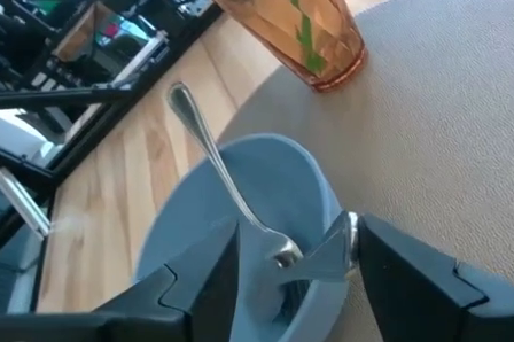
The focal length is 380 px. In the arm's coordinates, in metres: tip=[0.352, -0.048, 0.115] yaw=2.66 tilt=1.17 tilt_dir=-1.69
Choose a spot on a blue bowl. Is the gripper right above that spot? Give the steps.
Blue bowl: at (271, 164)
Going straight down, the gripper lands at: (321, 246)
Error right in the image: about -0.067 m
Error up in the image: about 0.105 m
Image right, in the arm's axes = (cos(yaw), sin(yaw)) = (cos(2.66), sin(2.66)) = (-0.886, 0.463)
Image up, in the arm's axes = (-sin(yaw), cos(yaw)) = (-0.463, -0.886)
Move = error right * image right + error up * image up = -0.067 * (-0.886, 0.463) + 0.105 * (-0.463, -0.886) = (0.011, -0.124) m
Goal = tip + move = (0.352, -0.048) + (0.011, -0.124) = (0.363, -0.172) m
Length of the move = sqrt(0.011^2 + (-0.124)^2) = 0.124 m
Lined up (within 0.02 m)? 0.124 >= 0.02, so no
